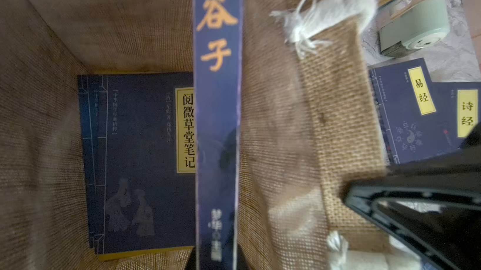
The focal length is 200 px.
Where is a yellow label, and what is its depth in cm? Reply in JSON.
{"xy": [423, 97], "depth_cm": 40.0}
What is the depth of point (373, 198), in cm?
9.6
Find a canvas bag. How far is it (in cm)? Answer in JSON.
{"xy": [38, 23], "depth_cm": 15.6}
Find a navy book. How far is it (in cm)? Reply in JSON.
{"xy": [137, 129], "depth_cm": 23.5}
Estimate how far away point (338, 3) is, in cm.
8.7
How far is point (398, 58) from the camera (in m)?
0.416
